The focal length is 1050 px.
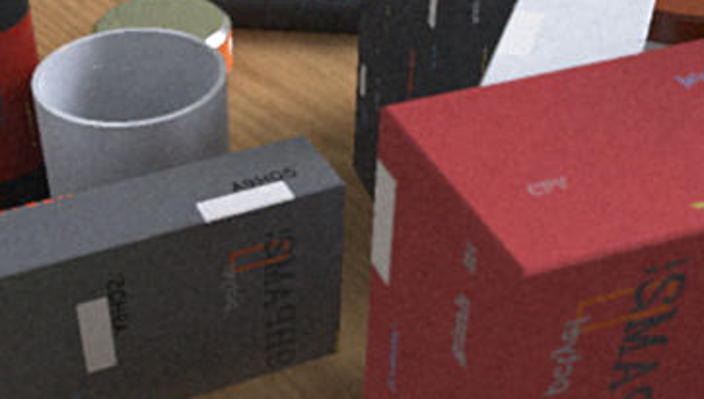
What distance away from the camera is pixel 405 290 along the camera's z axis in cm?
24.9

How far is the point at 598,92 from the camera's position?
9.66 inches

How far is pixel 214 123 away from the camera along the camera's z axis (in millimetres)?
452

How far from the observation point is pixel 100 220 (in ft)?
1.249
